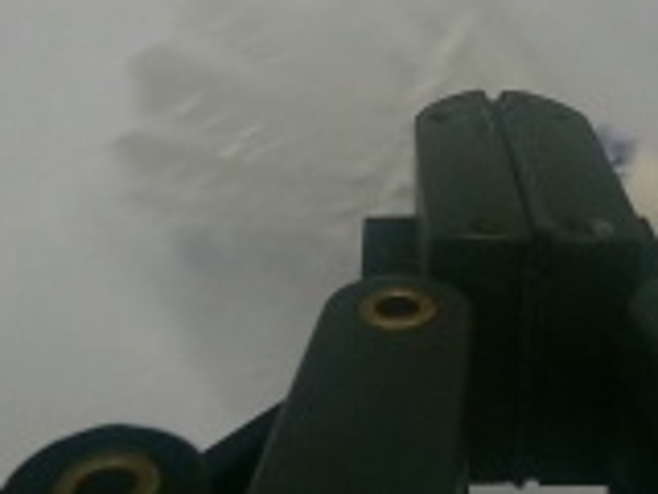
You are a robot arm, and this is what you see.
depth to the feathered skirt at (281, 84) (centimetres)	17.1
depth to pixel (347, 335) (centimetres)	7.4
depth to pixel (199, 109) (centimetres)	17.1
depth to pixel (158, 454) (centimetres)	6.7
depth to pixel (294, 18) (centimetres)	17.9
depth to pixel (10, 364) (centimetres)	15.3
